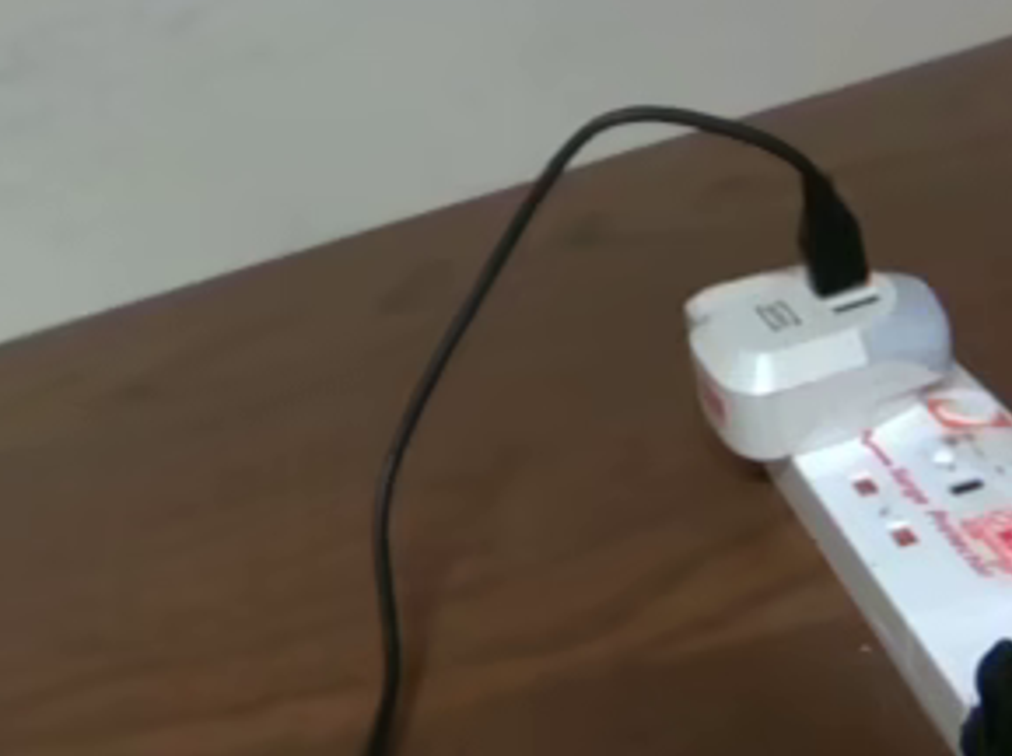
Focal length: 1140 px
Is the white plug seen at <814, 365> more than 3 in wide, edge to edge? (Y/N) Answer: N
